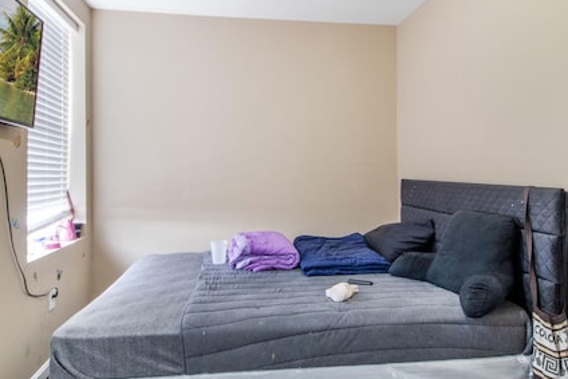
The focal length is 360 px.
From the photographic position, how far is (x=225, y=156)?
3205mm

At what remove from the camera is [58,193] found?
275 cm

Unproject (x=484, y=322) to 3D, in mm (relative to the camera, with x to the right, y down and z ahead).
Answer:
(929, 611, 1686)

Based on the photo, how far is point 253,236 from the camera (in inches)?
107

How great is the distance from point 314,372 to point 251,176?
6.40 ft

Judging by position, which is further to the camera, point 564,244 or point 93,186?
point 93,186

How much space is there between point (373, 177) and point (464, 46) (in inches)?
54.2

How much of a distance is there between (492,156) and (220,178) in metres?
2.12

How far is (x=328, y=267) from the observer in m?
2.35

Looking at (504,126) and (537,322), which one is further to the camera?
(504,126)

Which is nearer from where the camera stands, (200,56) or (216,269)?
(216,269)

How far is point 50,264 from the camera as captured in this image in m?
2.38

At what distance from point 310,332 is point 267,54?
8.12 feet

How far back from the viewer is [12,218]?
1954 mm

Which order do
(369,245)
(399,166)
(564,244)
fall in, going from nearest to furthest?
(564,244), (369,245), (399,166)

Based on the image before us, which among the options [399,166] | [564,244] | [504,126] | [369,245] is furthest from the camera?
[399,166]

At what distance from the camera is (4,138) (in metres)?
1.89

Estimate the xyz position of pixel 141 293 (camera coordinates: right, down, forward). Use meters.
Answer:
(-0.76, 0.55, 1.94)

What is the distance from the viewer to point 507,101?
80.9 inches

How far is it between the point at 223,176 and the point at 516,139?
7.31 feet

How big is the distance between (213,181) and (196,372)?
1.90 meters

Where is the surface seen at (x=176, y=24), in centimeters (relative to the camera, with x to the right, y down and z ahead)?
(-95, -146, 308)

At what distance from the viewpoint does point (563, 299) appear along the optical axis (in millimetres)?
1658
